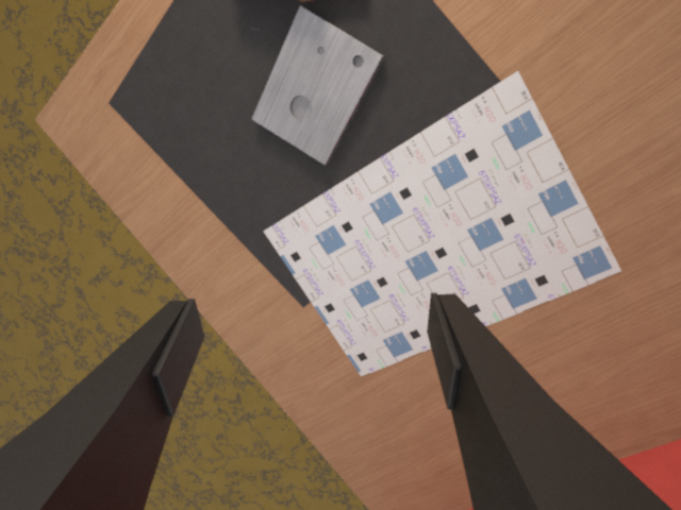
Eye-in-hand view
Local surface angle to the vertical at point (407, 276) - 90°
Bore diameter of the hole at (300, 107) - 0.9 in
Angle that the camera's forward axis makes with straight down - 25°
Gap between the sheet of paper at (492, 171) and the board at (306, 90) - 0.9 in
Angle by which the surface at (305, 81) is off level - 0°
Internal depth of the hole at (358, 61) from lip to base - 0.3 in
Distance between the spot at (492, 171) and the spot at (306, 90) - 7.5 in
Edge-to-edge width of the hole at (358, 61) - 0.4 in
